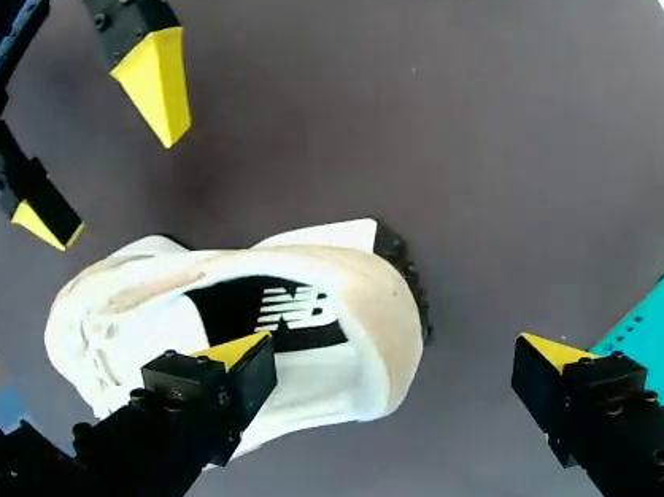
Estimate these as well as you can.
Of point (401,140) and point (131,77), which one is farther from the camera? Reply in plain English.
Of point (131,77) and point (401,140), the more remote from the camera is point (401,140).
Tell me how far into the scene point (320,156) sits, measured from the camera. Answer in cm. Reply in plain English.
In camera coordinates, point (320,156) has a depth of 21.1cm.
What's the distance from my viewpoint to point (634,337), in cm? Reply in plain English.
By my estimate, point (634,337) is 18.7cm from the camera.
